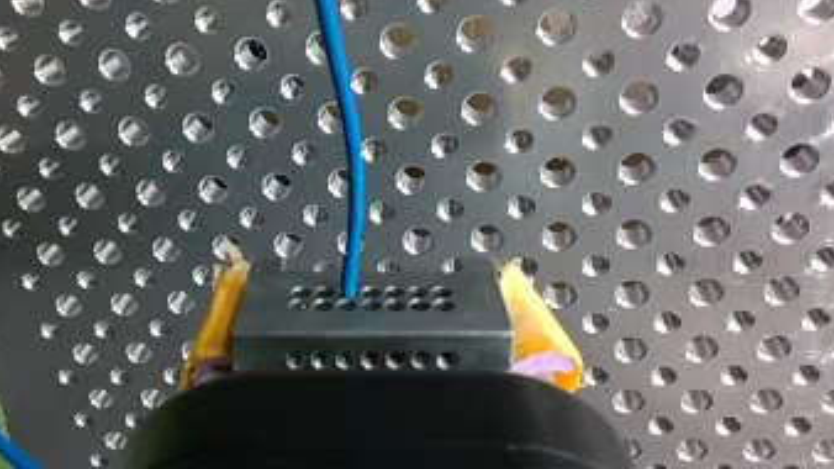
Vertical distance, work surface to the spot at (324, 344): 0.111 m
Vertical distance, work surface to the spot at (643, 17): 0.000 m
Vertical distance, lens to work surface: 0.191 m
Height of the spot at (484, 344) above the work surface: 0.106 m
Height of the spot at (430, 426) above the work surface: 0.129 m
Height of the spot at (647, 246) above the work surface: 0.000 m
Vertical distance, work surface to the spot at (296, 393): 0.126 m
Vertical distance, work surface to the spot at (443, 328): 0.106 m
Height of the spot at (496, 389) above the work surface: 0.122 m
